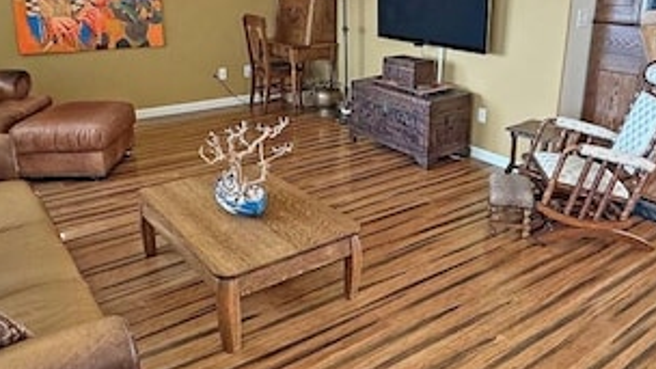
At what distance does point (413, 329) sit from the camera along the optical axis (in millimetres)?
2494

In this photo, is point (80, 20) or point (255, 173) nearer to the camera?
point (255, 173)

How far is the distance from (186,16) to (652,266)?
4649 millimetres

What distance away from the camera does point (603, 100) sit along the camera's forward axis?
4051 mm

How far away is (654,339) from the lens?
93.5 inches

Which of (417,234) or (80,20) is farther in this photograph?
(80,20)

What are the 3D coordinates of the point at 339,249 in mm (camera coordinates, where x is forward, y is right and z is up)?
(2456, 64, -262)

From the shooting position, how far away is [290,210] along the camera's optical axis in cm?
261

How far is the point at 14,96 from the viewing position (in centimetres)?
445

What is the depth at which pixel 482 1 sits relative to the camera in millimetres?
4060

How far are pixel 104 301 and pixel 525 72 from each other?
122 inches

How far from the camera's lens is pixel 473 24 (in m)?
4.18

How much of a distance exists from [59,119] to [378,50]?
9.40 feet

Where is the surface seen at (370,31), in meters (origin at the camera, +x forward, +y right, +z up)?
(5.50, 0.44, 1.54)

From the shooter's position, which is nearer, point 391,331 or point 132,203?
point 391,331

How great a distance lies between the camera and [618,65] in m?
3.90

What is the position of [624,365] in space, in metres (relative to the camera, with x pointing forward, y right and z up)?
(2.24, 1.17, -0.70)

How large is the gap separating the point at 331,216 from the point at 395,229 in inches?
35.3

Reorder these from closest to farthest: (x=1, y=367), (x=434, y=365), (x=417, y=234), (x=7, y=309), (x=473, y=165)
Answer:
(x=1, y=367) < (x=7, y=309) < (x=434, y=365) < (x=417, y=234) < (x=473, y=165)

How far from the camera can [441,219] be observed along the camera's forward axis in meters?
3.48

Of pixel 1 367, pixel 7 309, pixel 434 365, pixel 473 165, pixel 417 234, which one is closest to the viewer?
pixel 1 367

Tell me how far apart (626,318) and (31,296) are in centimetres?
235

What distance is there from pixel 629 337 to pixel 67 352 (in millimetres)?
2123
